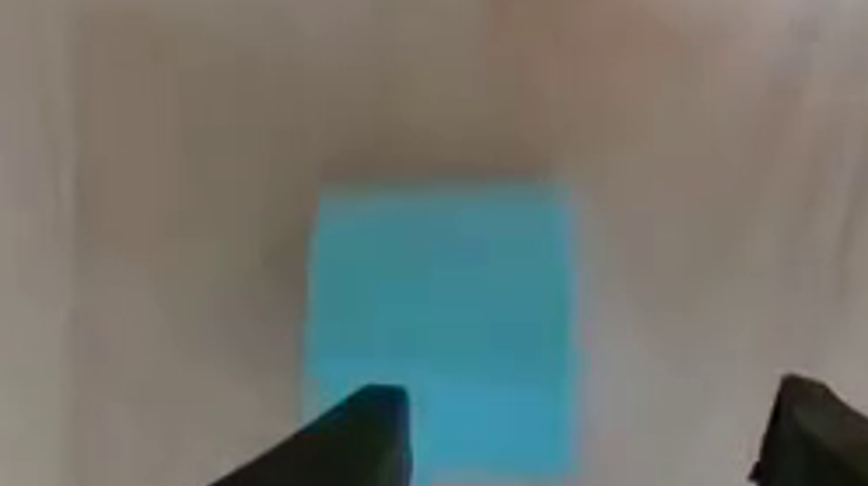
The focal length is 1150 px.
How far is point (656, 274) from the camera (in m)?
0.137
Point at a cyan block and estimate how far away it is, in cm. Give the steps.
Position in the image: (442, 326)
Opposite edges: (302, 335), (575, 335)
Size in the image = 575 − 302 = 273 px
Physical size ≈ 2.8 cm
Distance from the camera = focal length × physical size ÷ size in the image = 1150 × 2.8 ÷ 273 = 11.8 cm
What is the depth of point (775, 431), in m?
0.104
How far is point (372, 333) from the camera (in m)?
0.118
